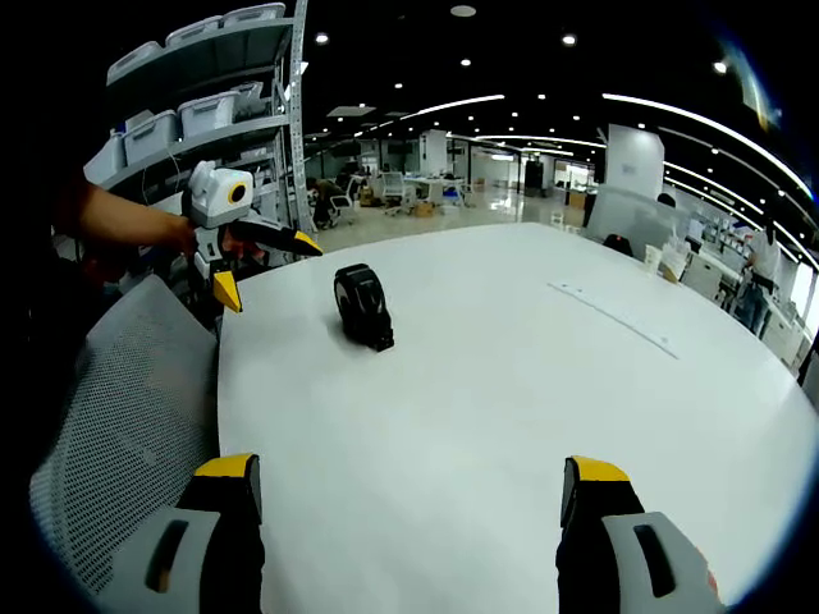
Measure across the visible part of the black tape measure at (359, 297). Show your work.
Real span ≈ 10.5 cm
Edges: (350, 266), (374, 348)
Span in pixels = √((374 − 350)² + (348 − 266)²) = 85 px
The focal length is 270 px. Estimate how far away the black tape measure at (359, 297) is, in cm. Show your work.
Depth = focal length × real span ÷ span in pixels = 270 × 10.5 ÷ 85 = 33.4 cm
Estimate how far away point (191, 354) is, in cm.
27.2
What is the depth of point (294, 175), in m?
0.856
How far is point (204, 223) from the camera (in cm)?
23.2
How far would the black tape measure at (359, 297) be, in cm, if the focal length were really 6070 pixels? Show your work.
Depth = focal length × real span ÷ span in pixels = 6070 × 10.5 ÷ 85 = 749.8 cm
